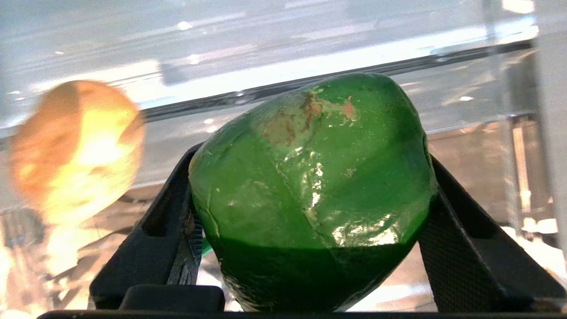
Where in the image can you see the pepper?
(310, 190)

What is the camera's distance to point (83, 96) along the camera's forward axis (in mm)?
174
